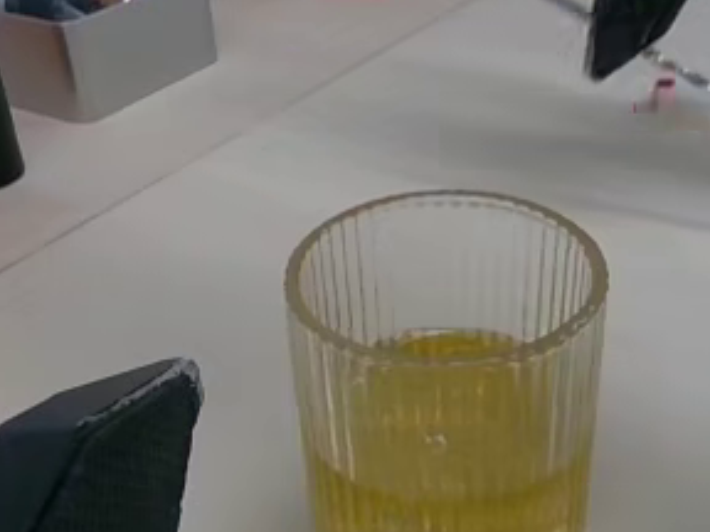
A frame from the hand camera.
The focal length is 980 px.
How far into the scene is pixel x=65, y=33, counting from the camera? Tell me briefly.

Close to 488 mm.

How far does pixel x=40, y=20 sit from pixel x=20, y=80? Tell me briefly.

Best guess: 39 mm.

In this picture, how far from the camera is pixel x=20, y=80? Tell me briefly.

Somewhere near 519 mm.

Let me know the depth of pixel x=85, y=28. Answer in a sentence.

It's about 492 mm away.

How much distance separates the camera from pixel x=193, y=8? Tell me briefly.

Around 550 mm.

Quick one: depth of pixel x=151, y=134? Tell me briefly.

About 500 mm.

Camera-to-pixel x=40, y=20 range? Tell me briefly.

494 mm or so.

